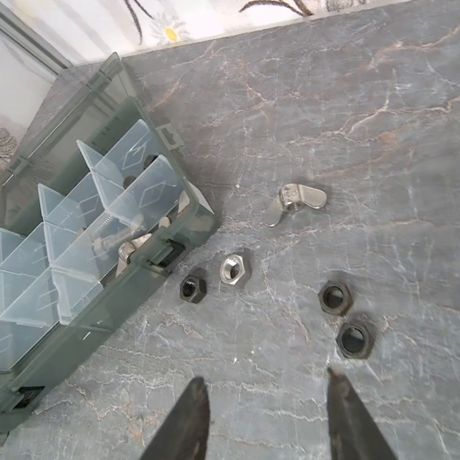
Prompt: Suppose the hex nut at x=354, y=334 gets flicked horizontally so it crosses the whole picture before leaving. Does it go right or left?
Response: left

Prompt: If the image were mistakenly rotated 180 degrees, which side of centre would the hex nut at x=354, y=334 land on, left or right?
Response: left

